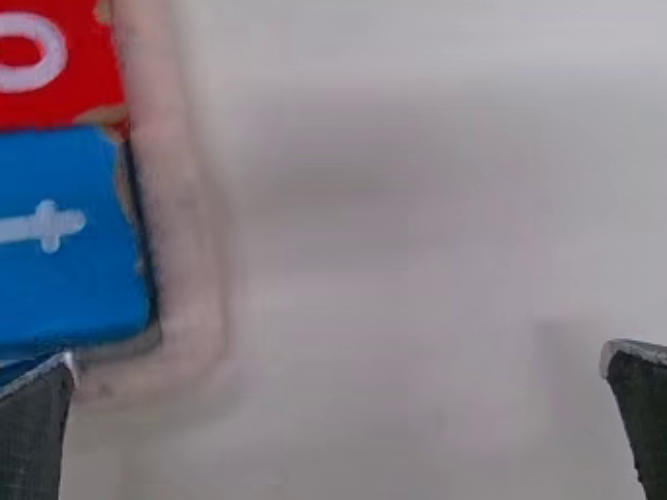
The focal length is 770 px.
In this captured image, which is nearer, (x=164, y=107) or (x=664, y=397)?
(x=664, y=397)

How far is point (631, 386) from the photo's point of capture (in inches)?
3.87

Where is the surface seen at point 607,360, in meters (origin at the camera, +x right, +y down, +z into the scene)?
(0.038, 0.016, 0.109)

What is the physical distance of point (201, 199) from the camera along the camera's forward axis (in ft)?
0.385

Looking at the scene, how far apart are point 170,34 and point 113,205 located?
35 millimetres

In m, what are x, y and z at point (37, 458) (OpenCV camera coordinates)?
(-0.032, 0.023, 0.080)

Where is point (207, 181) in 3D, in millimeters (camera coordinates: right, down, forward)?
(-20, -10, 119)

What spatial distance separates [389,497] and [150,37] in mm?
81

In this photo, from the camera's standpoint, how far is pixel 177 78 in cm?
12.5

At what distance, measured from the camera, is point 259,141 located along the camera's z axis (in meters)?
0.125

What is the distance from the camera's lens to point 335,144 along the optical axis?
0.129m

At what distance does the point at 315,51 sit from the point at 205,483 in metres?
0.075

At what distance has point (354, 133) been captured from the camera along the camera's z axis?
0.131 meters

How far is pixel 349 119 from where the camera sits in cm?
13.2

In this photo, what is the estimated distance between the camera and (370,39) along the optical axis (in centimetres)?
14.0

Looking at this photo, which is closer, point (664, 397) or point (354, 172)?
point (664, 397)

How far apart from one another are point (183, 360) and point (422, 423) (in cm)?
3.6

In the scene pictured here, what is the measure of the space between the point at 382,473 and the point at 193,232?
0.148 feet

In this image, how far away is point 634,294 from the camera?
13.0cm
